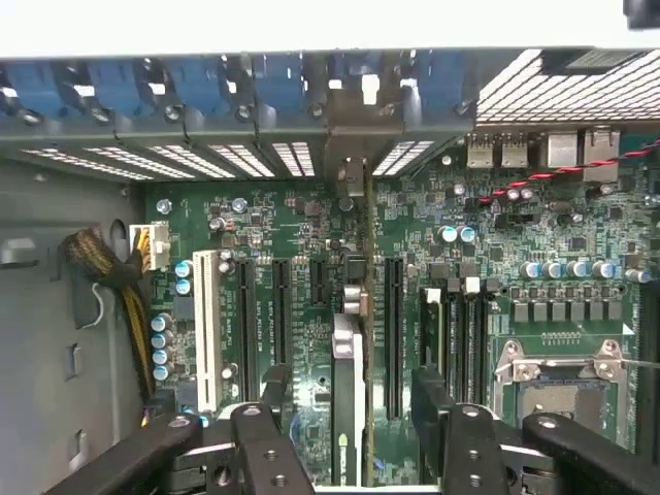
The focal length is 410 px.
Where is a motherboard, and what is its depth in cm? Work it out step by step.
Location: (509, 291)
Edges: (152, 327), (638, 305)
Size in pixels = sqrt((638 - 152)**2 + (327 - 305)**2) = 486 px
Real size ~ 27.0 cm
Depth = focal length * real size / size in pixels = 410 * 27.0 / 486 = 22.8 cm
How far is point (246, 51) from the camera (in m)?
0.074
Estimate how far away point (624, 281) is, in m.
0.226
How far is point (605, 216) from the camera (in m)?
0.224
